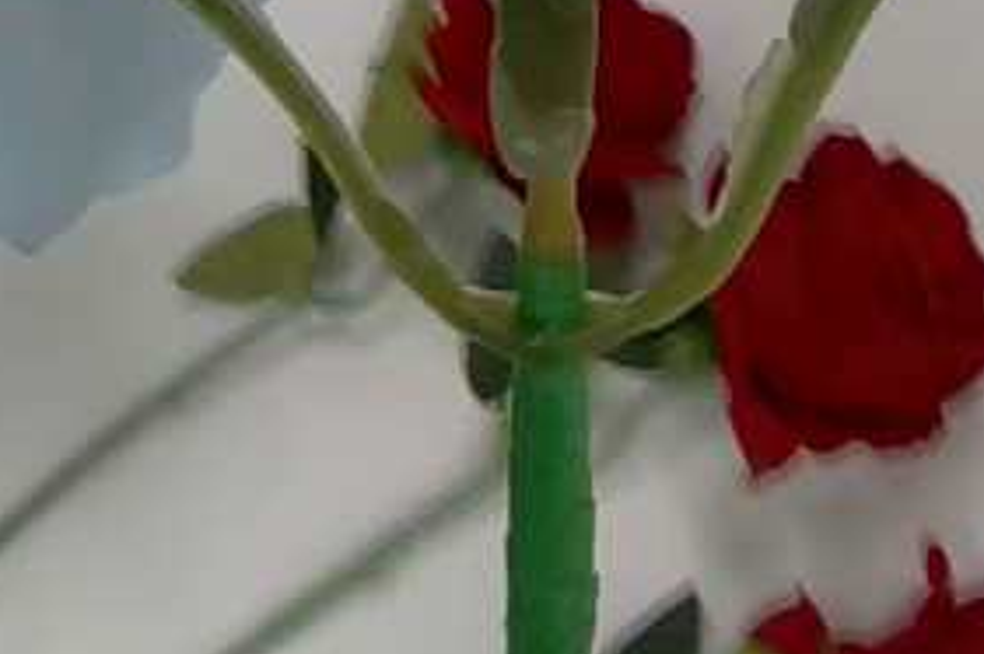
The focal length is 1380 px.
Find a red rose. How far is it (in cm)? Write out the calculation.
Position in the image: (870, 299)
Endpoints: (821, 136), (882, 445)
Apparent span = √((882 - 821)² + (445 - 136)²) = 315 px
Actual span ≈ 8.0 cm
Distance = focal length · actual span / apparent span = 1380 · 8.0 / 315 = 35.0 cm
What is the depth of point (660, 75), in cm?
40.9
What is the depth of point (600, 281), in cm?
42.4
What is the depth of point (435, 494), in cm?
42.8
